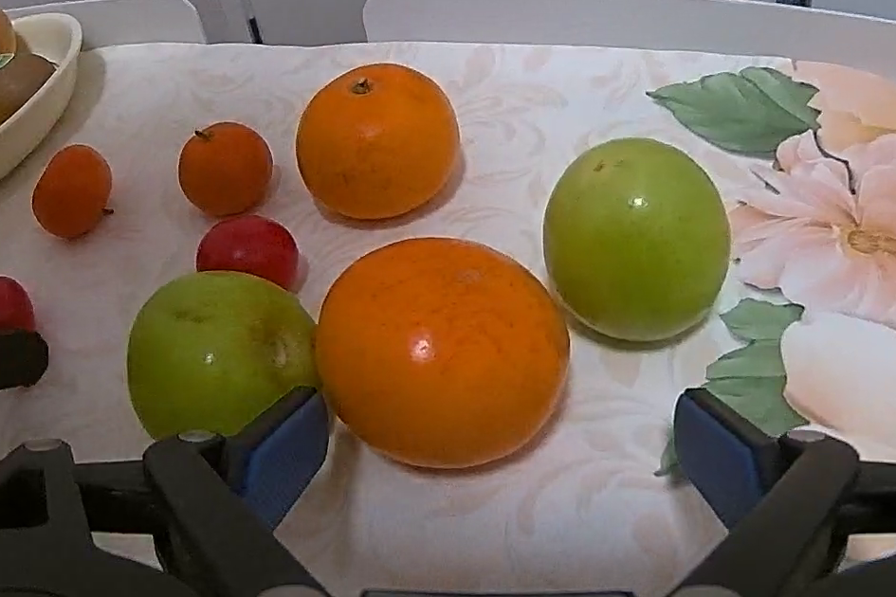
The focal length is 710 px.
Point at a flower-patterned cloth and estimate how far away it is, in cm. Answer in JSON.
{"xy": [578, 511], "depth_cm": 16.4}
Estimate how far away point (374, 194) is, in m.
0.232
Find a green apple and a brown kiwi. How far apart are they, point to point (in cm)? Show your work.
Green apple: pixel (636, 225), depth: about 17.4 cm
Brown kiwi: pixel (4, 83), depth: about 30.0 cm
Difference in the image plane: about 30.3 cm
Depth difference = 30.0 - 17.4 = 12.6 cm
Total distance = sqrt(difference in the image plane^2 + depth difference^2) = sqrt(30.3^2 + 12.6^2) = 32.8 cm
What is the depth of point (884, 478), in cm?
8.5
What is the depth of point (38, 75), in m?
0.312
